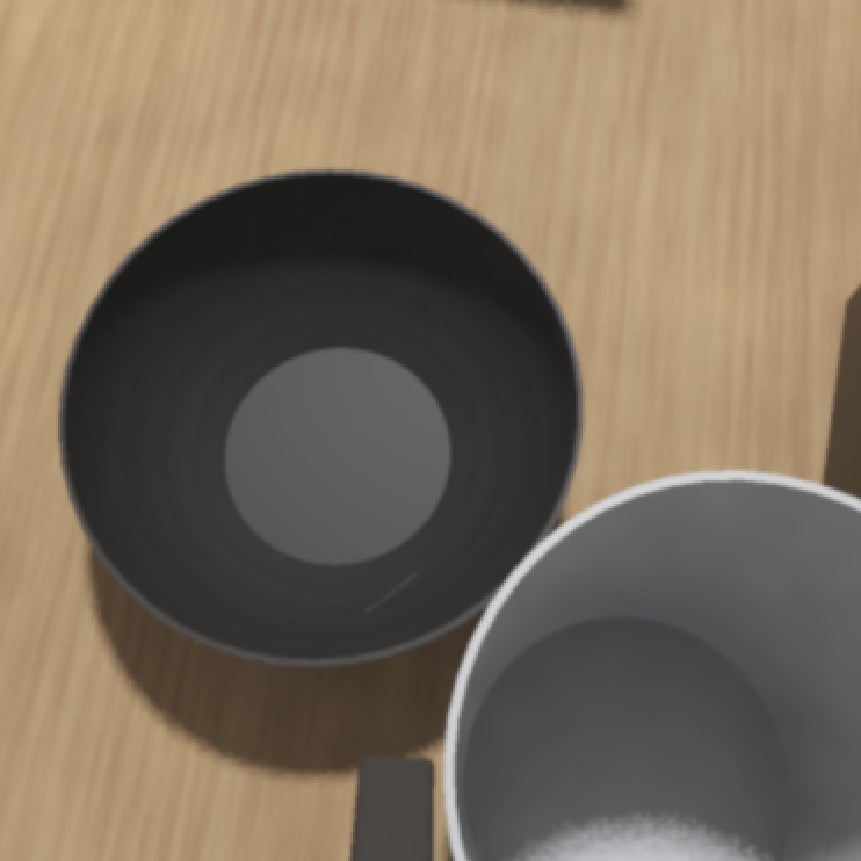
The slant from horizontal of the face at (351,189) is 84°.
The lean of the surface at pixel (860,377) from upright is 0°.
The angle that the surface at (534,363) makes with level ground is 62°.
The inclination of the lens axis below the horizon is 72°.
